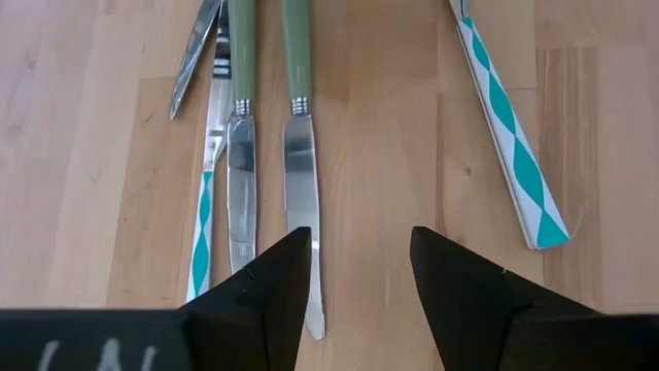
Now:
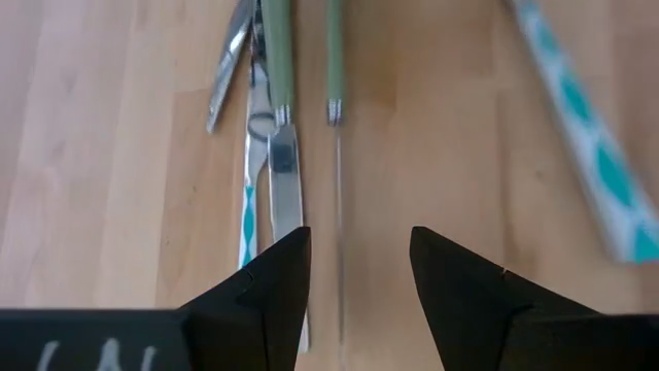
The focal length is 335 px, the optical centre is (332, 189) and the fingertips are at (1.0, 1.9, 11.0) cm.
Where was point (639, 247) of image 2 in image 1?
[541, 237]
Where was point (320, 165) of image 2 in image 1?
[275, 154]
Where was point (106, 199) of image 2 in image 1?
[65, 179]
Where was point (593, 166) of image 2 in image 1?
[513, 166]
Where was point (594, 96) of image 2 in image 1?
[516, 105]
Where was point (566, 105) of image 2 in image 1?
[494, 111]
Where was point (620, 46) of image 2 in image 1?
[539, 63]
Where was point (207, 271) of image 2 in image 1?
[163, 252]
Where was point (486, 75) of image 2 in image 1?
[428, 80]
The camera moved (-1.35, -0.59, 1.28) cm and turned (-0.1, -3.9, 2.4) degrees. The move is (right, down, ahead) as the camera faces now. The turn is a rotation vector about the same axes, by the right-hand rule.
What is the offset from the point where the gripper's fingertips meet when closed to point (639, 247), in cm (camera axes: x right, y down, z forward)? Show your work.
Match in image 1: (541, 237)
Lens distortion: small
With the camera's turn undone = (541, 237) rotated by (0.1, 3.9, -2.4) degrees = (576, 229)
Parallax in x = 576 − 639 = -63 px
Pixels from centre = 576 − 332 = 244 px
Depth = (focal length × move right − pixels from centre × move ahead) ÷ parallax = (335 × (-1.35) − 244 × 1.28) ÷ (-63) = (-452.25 − 312.32) ÷ (-63) = -764.57 ÷ (-63) = 12.1 cm
Right of the camera = (x − centre x) × depth ÷ focal length = (639 − 332) × 12.1 ÷ 335 = 11.1 cm
Down from the camera = (y − centre y) × depth ÷ focal length = (247 − 189) × 12.1 ÷ 335 = 2.1 cm
From the fingertips = (right, down, depth) − fingertips = (11.1, 2.1, 12.1) − (1.0, 1.9, 11.0) = (10.1, 0.2, 1.1) cm
Between the fingers? no
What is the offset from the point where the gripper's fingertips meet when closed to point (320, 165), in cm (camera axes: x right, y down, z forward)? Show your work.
Match in image 1: (275, 154)
Lens distortion: small
With the camera's turn undone = (275, 154) rotated by (0.1, 3.9, -2.4) degrees = (297, 156)
Parallax in x = 297 − 320 = -23 px
Pixels from centre = 297 − 332 = -35 px
Depth = (focal length × move right − pixels from centre × move ahead) ÷ parallax = (335 × (-1.35) − (-35) × 1.28) ÷ (-23) = (-452.25 − (-44.8)) ÷ (-23) = -407.45 ÷ (-23) = 17.7 cm
Right of the camera = (x − centre x) × depth ÷ focal length = (320 − 332) × 17.7 ÷ 335 = -0.6 cm
Down from the camera = (y − centre y) × depth ÷ focal length = (165 − 189) × 17.7 ÷ 335 = -1.3 cm
From the fingertips = (right, down, depth) − fingertips = (-0.6, -1.3, 17.7) − (1.0, 1.9, 11.0) = (-1.6, -3.2, 6.7) cm
Between the fingers? no
